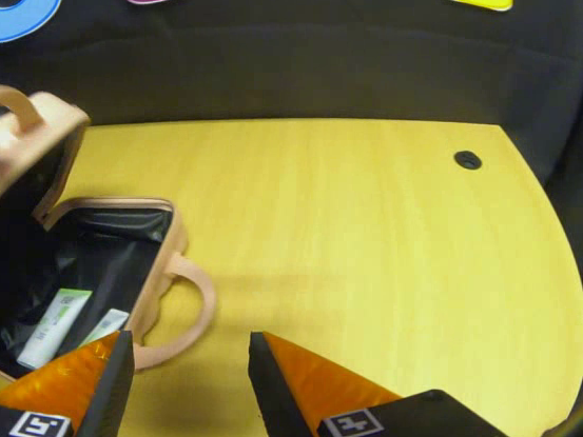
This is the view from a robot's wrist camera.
<question>Please tell me the depth of point (x=390, y=338) as seen from the camera. Measure in inches. Number only.</question>
<answer>14.5</answer>
<question>Is point (x=171, y=264) farther from the camera than point (x=137, y=145), or is it the other way around?</question>
<answer>point (x=137, y=145)</answer>
<question>camera to point (x=97, y=106) distance pls
Measure in inches. Number only.</question>
<answer>23.3</answer>
<question>How far away does point (x=233, y=28) sit from the point where this was shot? Measure in inches. Number only.</question>
<answer>18.3</answer>
<question>I'd like to know the distance between point (x=220, y=18) and point (x=97, y=106). Measure in inches. Number only.</question>
<answer>14.2</answer>
<question>Depth of point (x=310, y=192) from the viewer? Measure in inches. Number only.</question>
<answer>21.2</answer>
